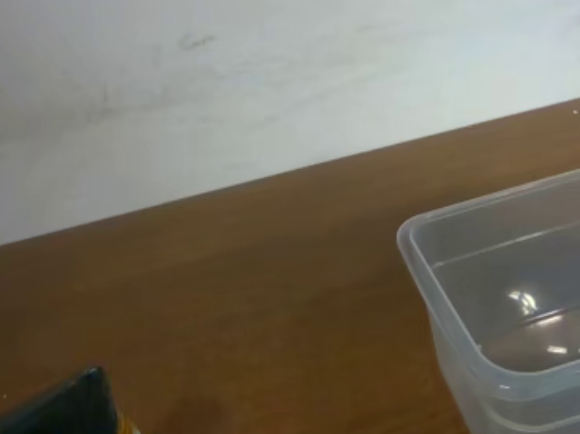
How far from the spot at (452, 417) is the spot at (312, 384)?
Options: 15cm | 9cm
9cm
Is it the spot at (90, 74) or the spot at (195, 423) that's closer to the camera?
Options: the spot at (195, 423) | the spot at (90, 74)
the spot at (195, 423)
How far is the spot at (509, 294) from where the picture was taken?
Options: 184cm | 56cm | 102cm | 31cm
31cm
